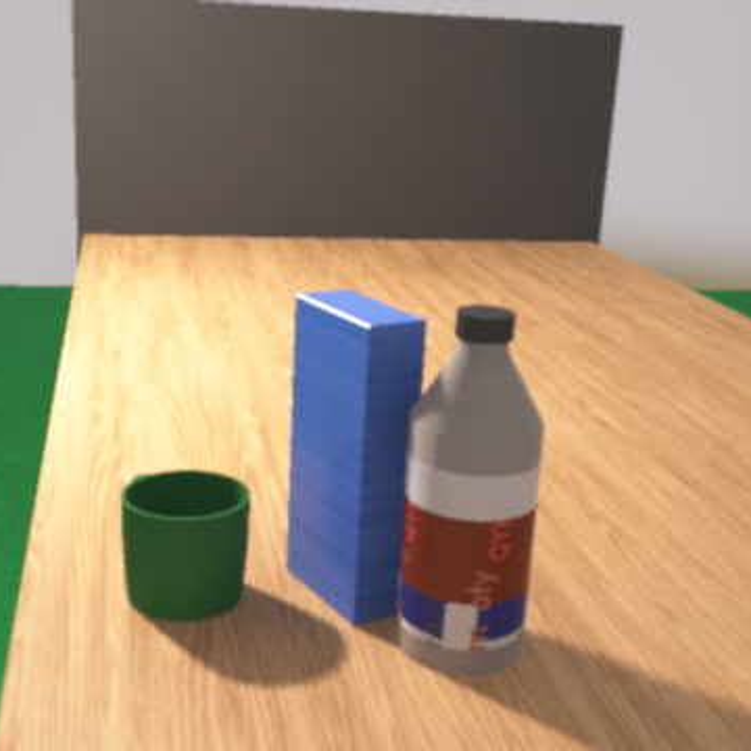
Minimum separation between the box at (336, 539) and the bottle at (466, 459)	0.6 cm
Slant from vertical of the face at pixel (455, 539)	0 degrees
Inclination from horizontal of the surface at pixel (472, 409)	59 degrees
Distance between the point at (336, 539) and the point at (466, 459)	11.6 cm
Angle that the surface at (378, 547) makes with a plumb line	0 degrees
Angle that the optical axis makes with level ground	17 degrees
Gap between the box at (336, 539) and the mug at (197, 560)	3.1 cm
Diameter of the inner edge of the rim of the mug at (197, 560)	6.8 cm
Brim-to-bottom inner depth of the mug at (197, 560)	6.0 cm
